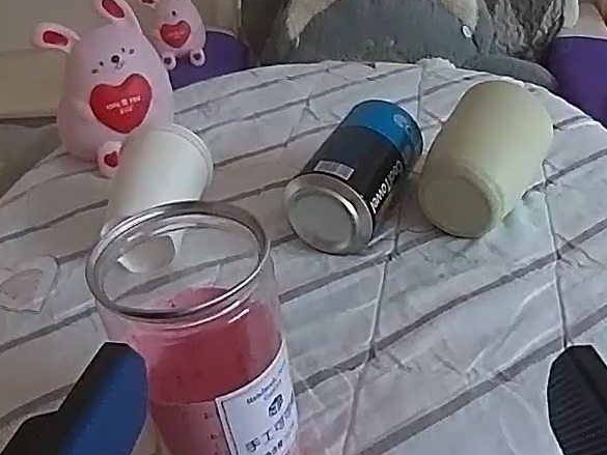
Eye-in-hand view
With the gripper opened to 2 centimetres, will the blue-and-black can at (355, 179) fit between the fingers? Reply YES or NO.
NO
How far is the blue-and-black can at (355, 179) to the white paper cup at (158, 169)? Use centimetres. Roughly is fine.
about 14 centimetres
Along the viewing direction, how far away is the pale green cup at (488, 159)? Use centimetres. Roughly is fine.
about 41 centimetres
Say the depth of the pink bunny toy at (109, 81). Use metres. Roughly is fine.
about 0.54 metres
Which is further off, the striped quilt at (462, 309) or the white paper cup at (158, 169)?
the white paper cup
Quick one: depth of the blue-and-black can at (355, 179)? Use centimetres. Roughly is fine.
about 41 centimetres
